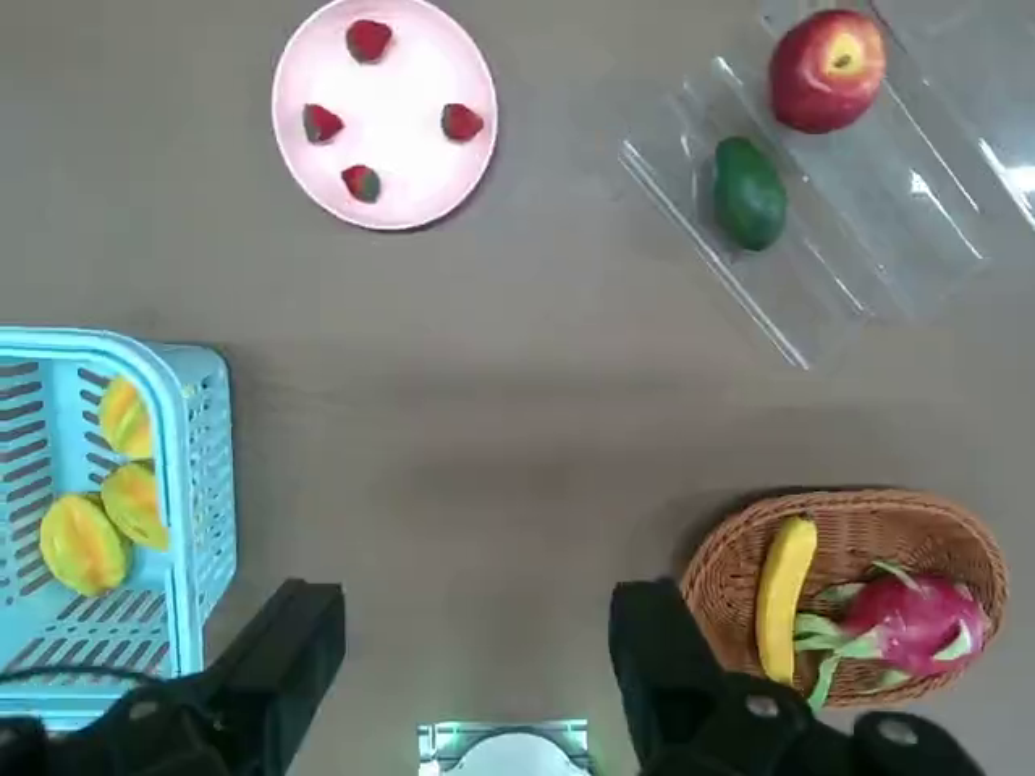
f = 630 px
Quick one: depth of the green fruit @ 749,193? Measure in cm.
52.0 centimeters
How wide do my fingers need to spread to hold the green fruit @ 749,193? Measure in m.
0.058 meters
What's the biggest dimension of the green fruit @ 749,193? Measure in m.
0.088 meters
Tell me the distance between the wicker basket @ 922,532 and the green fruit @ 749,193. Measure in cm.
41.4 centimeters
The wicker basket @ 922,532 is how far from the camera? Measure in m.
0.655 meters
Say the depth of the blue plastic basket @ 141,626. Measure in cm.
59.9 centimeters
